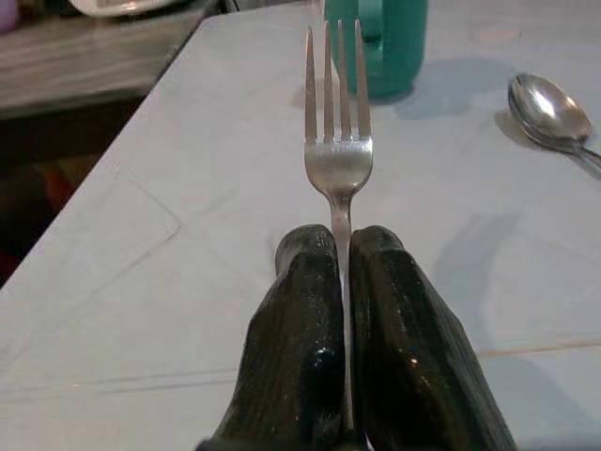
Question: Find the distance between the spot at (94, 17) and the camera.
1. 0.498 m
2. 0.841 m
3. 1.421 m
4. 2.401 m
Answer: 2

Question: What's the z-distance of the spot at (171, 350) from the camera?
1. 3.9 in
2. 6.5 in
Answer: 2

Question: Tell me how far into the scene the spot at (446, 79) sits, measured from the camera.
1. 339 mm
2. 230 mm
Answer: 1

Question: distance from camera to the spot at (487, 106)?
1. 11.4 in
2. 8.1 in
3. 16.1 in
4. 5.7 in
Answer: 1

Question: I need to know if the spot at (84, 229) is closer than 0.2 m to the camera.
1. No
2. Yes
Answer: 1

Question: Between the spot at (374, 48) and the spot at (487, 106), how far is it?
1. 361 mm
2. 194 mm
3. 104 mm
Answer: 3

